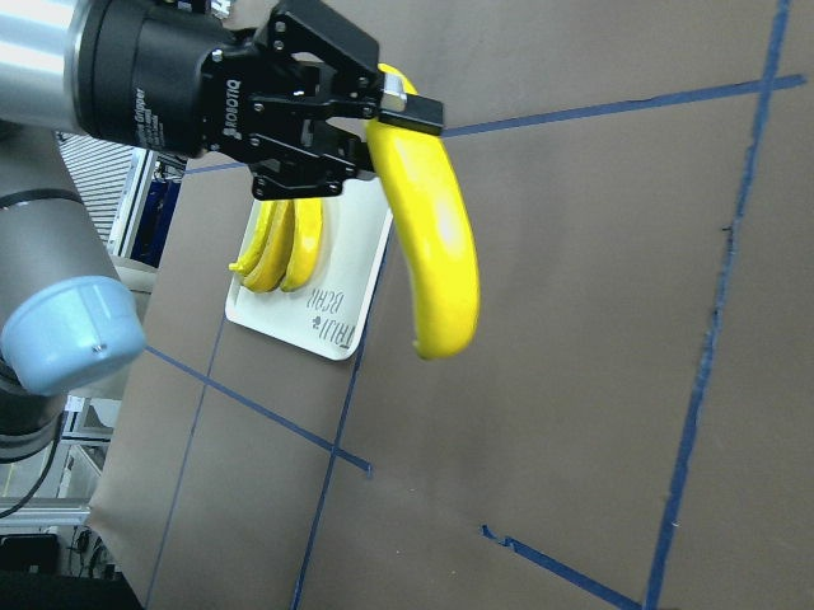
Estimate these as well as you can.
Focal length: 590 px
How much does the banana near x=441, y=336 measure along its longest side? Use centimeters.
Roughly 13.8 cm
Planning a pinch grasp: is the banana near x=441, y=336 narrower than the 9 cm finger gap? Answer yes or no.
Yes
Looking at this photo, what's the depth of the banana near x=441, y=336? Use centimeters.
Roughly 36.1 cm
